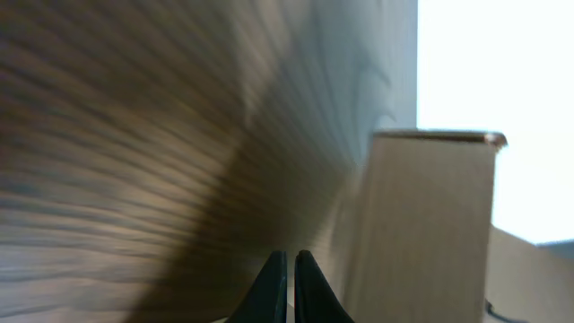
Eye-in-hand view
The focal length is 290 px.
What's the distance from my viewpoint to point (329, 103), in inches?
8.0
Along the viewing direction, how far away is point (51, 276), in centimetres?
9.3
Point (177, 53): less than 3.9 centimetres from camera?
no
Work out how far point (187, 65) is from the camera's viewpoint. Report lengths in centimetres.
10.2
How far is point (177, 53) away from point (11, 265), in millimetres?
79
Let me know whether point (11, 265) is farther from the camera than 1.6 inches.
yes
